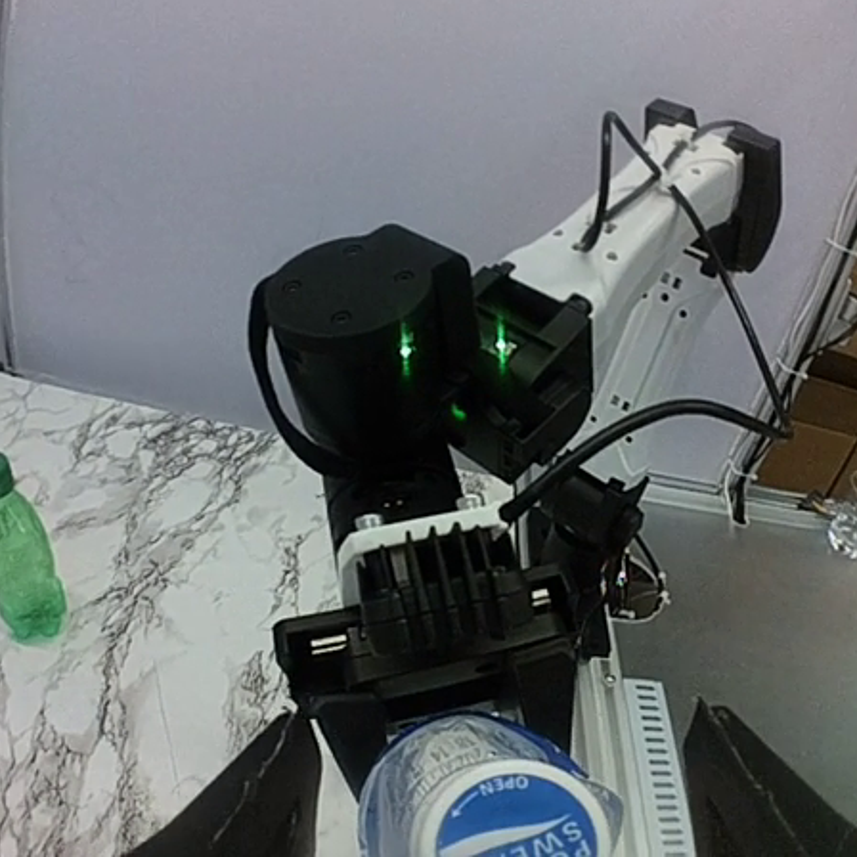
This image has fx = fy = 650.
Quick one: lateral offset from the jaws to the green bottle at (14, 561)? A rough figure will do. 35 cm left
Along the tool's pointing axis, how far past the tip is the green bottle at (14, 561)? A rough figure will do. 22 cm
